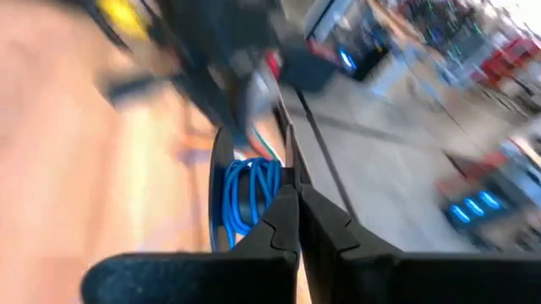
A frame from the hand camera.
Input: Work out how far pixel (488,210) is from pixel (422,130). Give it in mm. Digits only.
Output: 1538
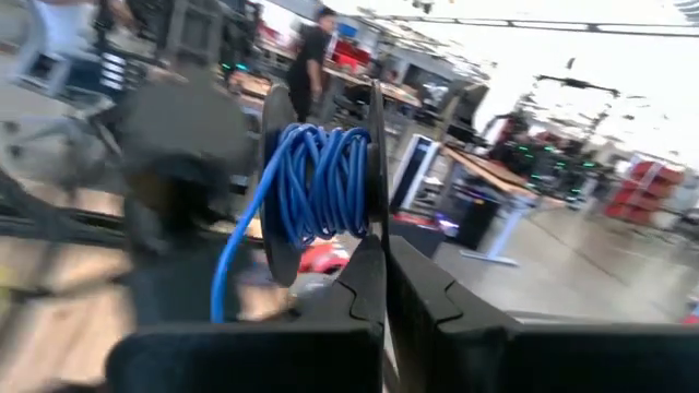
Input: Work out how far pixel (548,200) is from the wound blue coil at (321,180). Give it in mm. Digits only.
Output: 3540
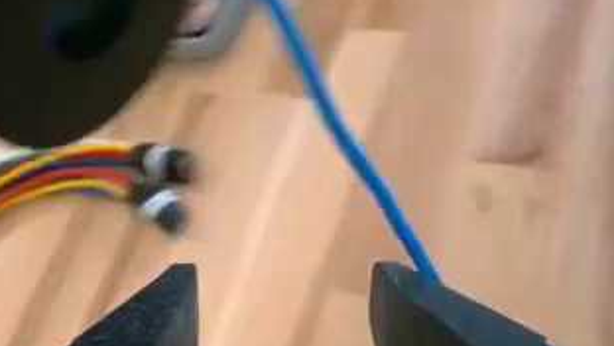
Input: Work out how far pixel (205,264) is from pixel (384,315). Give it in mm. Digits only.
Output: 256
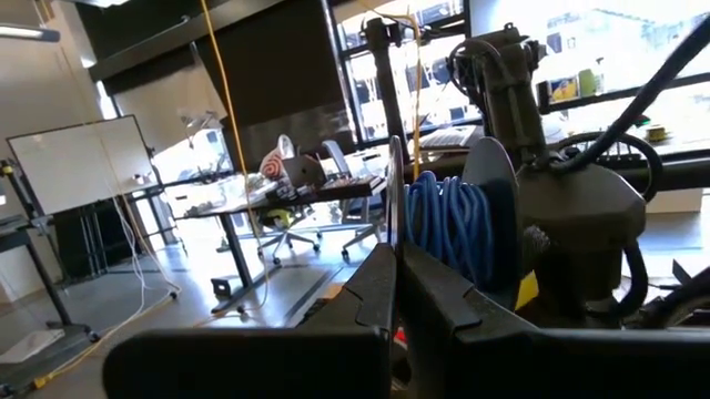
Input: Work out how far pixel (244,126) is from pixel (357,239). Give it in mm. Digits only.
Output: 1612
